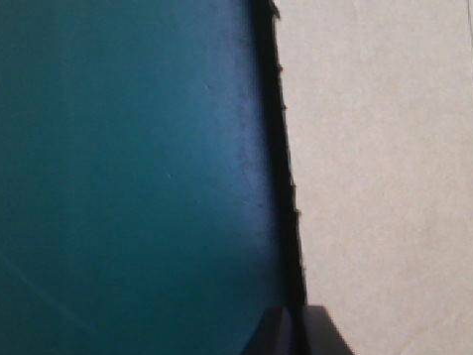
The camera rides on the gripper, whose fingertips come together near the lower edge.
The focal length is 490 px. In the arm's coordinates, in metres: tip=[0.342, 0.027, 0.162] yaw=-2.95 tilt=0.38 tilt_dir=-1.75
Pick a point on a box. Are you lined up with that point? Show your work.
Box: pixel (395, 198)
Where the gripper would land: (265, 286)
Offset right in the picture ≈ 0.058 m
Offset up in the picture ≈ 0.037 m
Picture right, in the arm's axes = (cos(yaw), sin(yaw)) = (cos(-2.95), sin(-2.95)) = (-0.982, -0.190)
Picture up, in the arm's axes = (-sin(yaw), cos(yaw)) = (0.190, -0.982)
Move = offset right × picture right + offset up × picture up = 0.058 × (-0.982, -0.190) + 0.037 × (0.190, -0.982) = (-0.050, -0.047) m
New position = tip + move = (0.342, 0.027) + (-0.050, -0.047) = (0.292, -0.020) m
Length of the move = √((-0.050)² + (-0.047)²) = 0.069 m
Lined up (within 0.02 m)? 0.069 ≥ 0.02, so no
